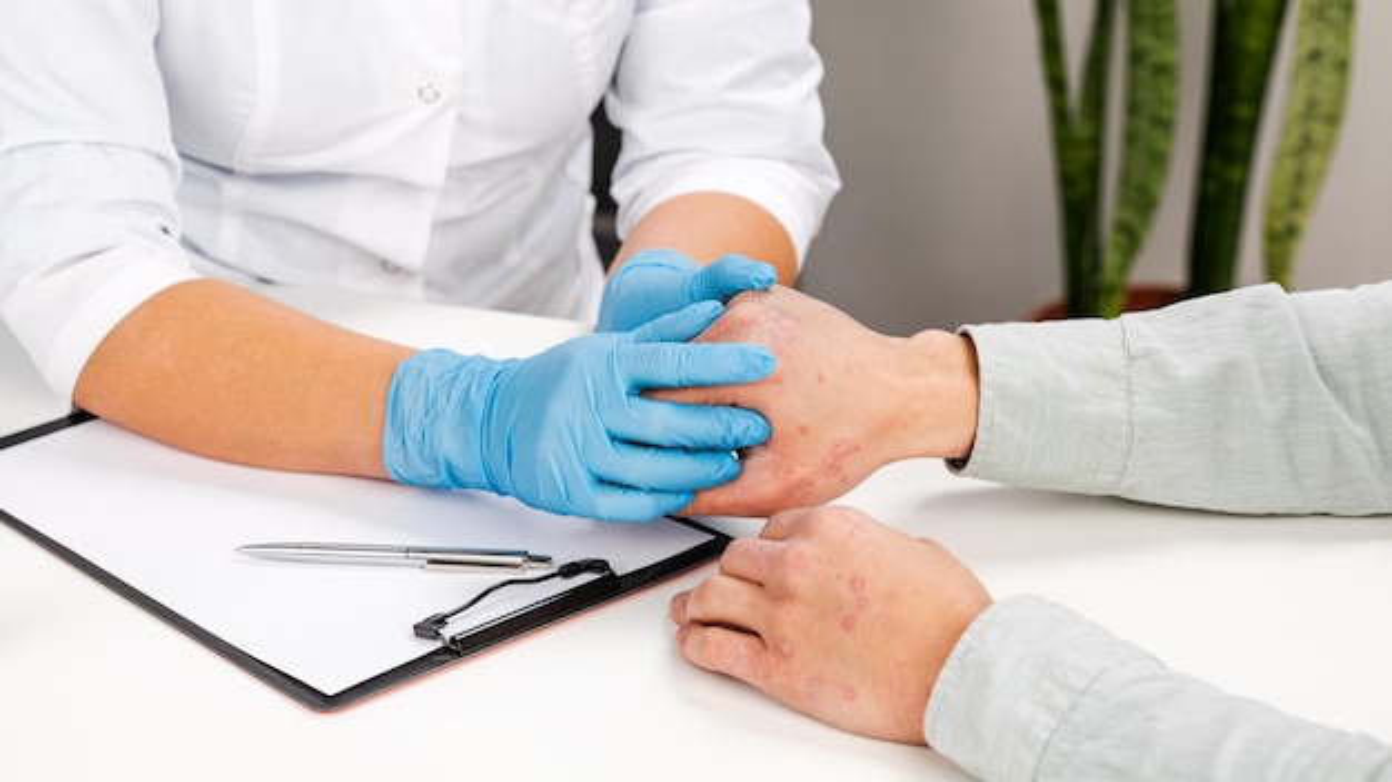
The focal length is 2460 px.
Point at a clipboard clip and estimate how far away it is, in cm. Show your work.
Pixel: (448, 616)
Endpoints: (414, 632), (608, 560)
Size in the image = sqrt((608 - 414)^2 + (632 - 560)^2) = 207 px
Physical size: about 8.7 cm
Depth = focal length * physical size / size in the image = 2460 * 8.7 / 207 = 103.4 cm
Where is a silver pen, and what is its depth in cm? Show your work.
Pixel: (403, 556)
Endpoints: (236, 549), (550, 563)
Size in the image = sqrt((550 - 236)^2 + (563 - 549)^2) = 314 px
Physical size: about 13.8 cm
Depth = focal length * physical size / size in the image = 2460 * 13.8 / 314 = 108.1 cm
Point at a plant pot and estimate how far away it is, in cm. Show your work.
Pixel: (1130, 305)
Endpoints: (1030, 314), (1184, 292)
Size in the image = sqrt((1184 - 1030)^2 + (314 - 292)^2) = 156 px
Physical size: about 13.8 cm
Depth = focal length * physical size / size in the image = 2460 * 13.8 / 156 = 217.6 cm
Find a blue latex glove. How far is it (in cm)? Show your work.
Pixel: (579, 418)
Endpoints: (383, 436), (757, 414)
Size in the image = sqrt((757 - 383)^2 + (436 - 414)^2) = 375 px
Physical size: about 17.0 cm
Depth = focal length * physical size / size in the image = 2460 * 17.0 / 375 = 111.5 cm
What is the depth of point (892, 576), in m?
1.02
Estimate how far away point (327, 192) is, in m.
1.42
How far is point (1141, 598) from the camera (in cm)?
106.6
